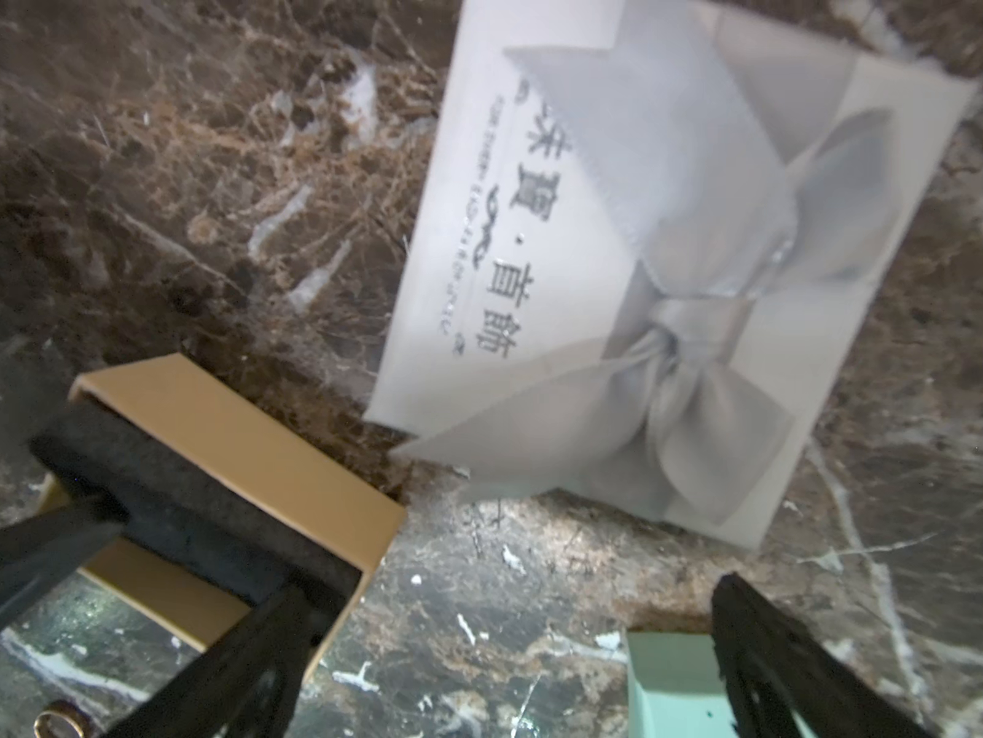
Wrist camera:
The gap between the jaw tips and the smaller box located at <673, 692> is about 4.8 centimetres.
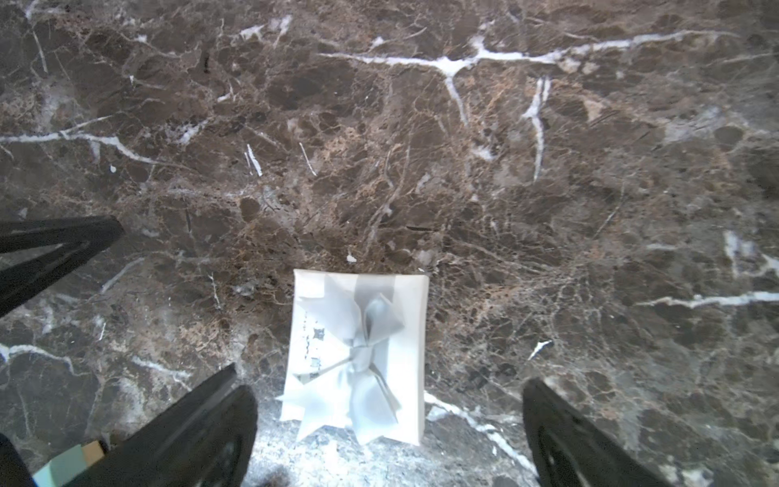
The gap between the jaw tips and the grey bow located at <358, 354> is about 5.6 centimetres.
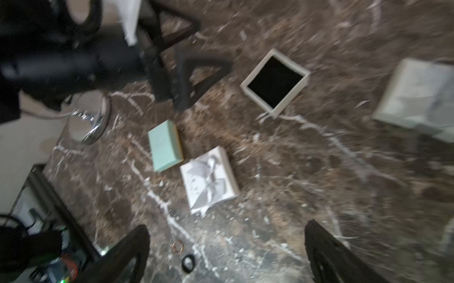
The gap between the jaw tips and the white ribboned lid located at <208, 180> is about 14.3 centimetres.
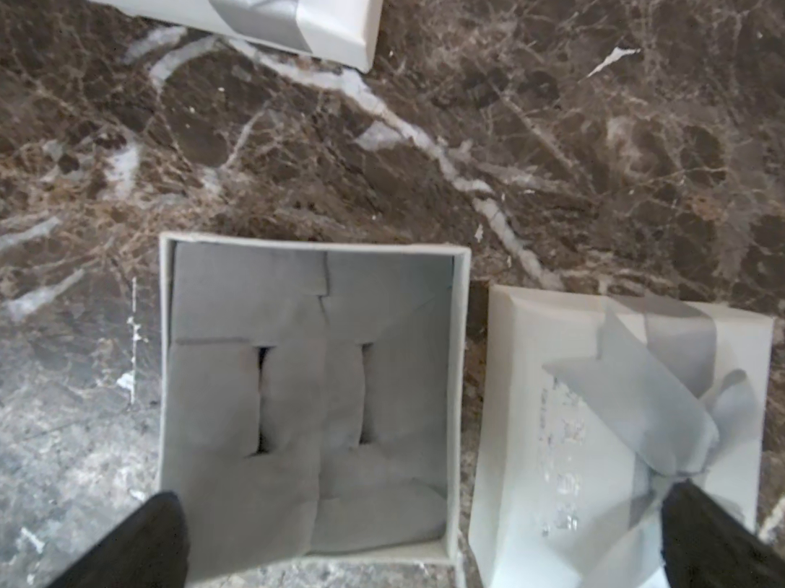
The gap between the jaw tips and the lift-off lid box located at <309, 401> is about 3.6 centimetres.
